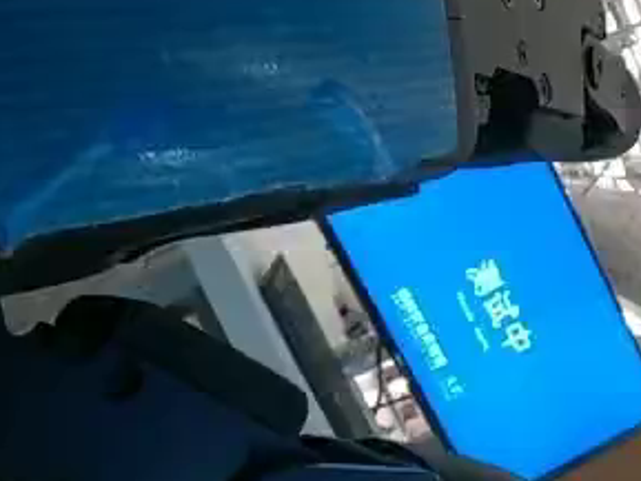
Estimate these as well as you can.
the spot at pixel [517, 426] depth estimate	1.290 m.
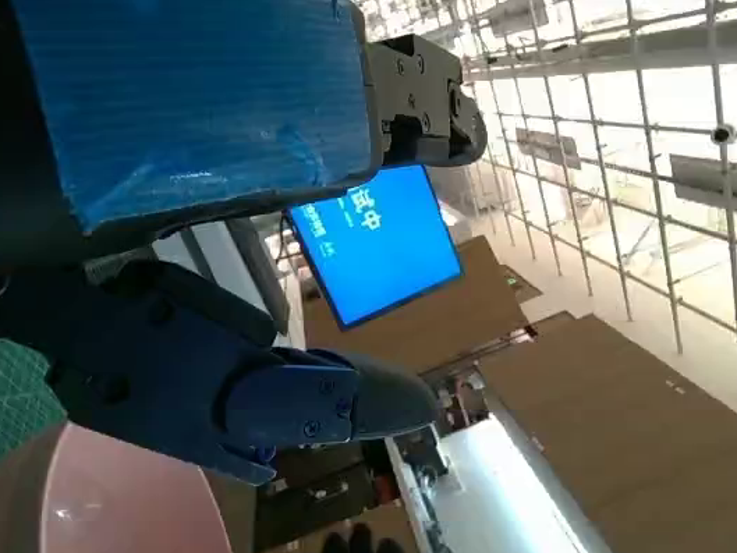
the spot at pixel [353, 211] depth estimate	1.286 m.
